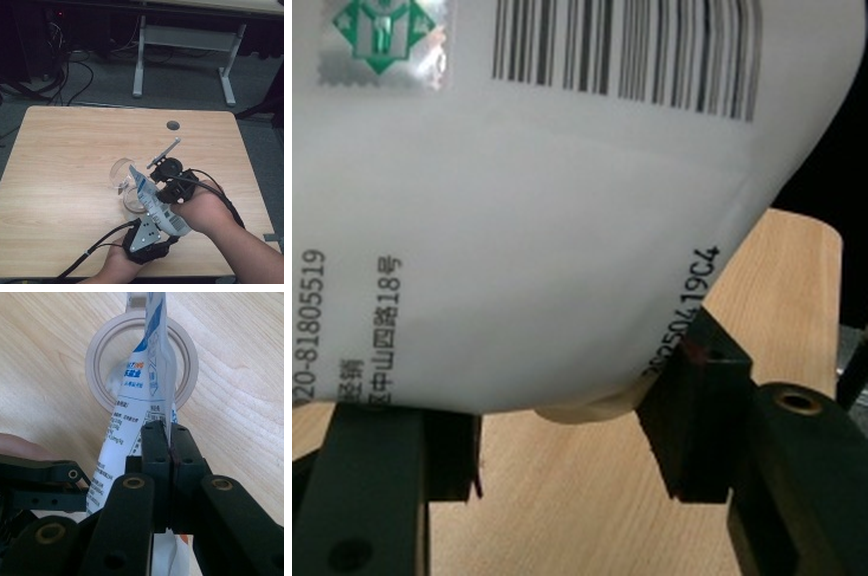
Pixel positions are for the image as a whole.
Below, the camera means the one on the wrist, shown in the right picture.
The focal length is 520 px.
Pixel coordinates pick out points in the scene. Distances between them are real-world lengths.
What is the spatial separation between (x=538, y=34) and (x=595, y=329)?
3.7 cm

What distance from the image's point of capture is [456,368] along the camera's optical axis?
0.065 metres

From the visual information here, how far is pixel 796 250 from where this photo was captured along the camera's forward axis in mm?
340

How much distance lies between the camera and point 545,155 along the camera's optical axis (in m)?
0.062

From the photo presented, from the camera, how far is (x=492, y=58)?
0.060 m

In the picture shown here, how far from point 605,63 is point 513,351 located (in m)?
0.037

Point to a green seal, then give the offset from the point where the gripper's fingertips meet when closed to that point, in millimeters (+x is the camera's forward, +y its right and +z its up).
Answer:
(381, 30), offset (-56, -16, 38)

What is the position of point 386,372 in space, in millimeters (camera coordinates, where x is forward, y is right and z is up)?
(62, -24, -11)

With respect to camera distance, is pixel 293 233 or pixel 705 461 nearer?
pixel 293 233

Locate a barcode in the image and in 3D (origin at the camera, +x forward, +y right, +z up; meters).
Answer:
[621,46], at (0.063, 0.005, 0.028)

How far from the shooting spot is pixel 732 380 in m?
0.076

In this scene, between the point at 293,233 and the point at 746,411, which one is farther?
the point at 746,411

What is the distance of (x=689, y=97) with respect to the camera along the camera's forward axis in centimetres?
6.5

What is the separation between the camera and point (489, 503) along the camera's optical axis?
17.8 centimetres

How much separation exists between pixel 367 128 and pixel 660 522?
167 mm

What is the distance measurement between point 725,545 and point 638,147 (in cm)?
15.9

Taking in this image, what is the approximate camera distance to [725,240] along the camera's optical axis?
0.231 ft

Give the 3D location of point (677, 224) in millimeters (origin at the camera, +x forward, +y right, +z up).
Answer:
(67, 12, 8)
